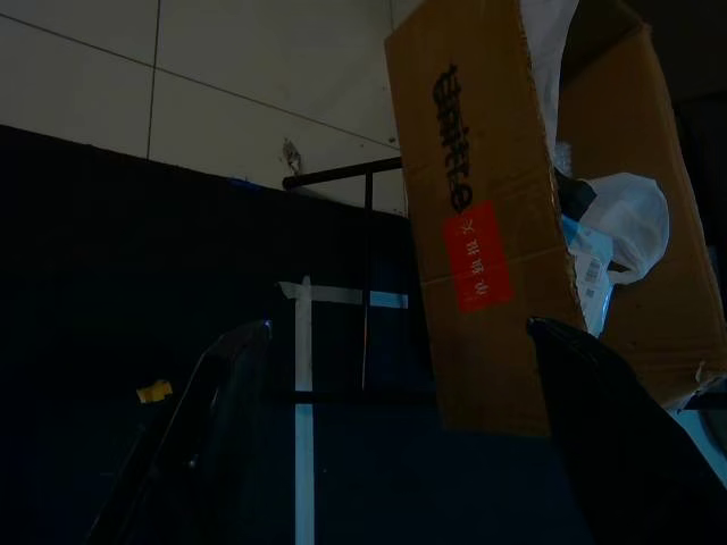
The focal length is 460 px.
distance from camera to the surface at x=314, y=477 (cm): 81
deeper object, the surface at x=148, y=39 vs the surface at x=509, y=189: surface at x=148, y=39
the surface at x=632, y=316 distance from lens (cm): 61
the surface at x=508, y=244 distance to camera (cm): 42
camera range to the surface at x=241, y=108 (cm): 90
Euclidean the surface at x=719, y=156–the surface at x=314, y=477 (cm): 81
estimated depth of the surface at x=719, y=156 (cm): 64
